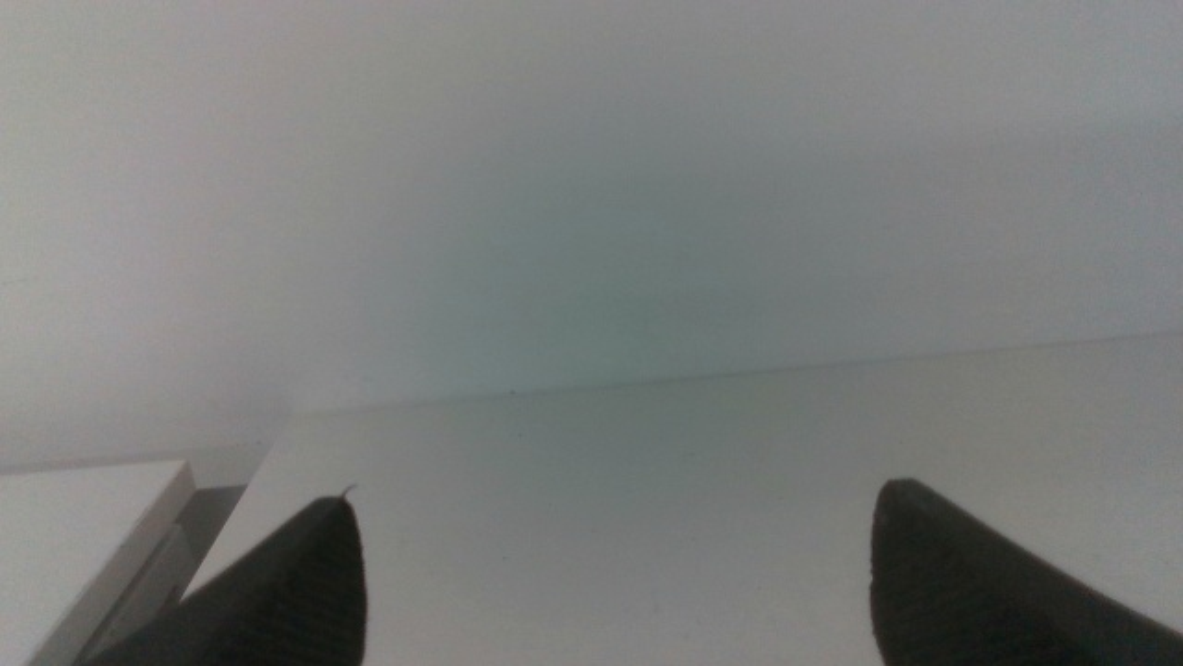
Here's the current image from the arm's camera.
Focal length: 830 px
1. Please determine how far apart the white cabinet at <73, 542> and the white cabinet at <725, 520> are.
399 mm
